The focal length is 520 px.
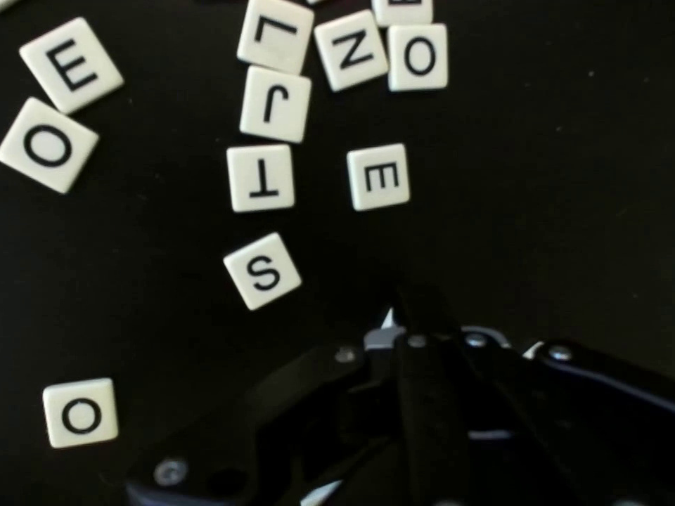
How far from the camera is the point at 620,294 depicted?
0.666 ft

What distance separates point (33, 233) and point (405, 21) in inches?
4.90

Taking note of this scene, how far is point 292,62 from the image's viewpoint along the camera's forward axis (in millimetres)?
151

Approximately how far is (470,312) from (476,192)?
0.139 ft

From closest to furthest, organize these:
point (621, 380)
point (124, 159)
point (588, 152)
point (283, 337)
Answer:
point (621, 380), point (124, 159), point (283, 337), point (588, 152)

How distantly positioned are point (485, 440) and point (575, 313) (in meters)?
0.12

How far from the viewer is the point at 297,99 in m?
0.15

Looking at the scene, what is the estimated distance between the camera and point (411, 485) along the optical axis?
0.240ft

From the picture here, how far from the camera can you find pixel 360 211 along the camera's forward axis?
0.545ft

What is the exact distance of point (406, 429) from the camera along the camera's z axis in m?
0.09

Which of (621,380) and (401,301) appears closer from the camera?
(621,380)

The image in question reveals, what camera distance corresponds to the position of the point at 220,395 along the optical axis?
0.16m

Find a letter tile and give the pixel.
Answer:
(389, 320)

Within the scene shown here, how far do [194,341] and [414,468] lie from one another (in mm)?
99

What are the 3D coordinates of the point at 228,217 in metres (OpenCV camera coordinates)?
(-0.033, -0.011, 0.155)

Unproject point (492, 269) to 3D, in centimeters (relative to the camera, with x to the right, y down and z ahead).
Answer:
(5.5, 0.6, 18.4)

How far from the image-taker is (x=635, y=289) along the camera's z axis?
0.20m

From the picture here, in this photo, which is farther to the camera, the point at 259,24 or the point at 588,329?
the point at 588,329
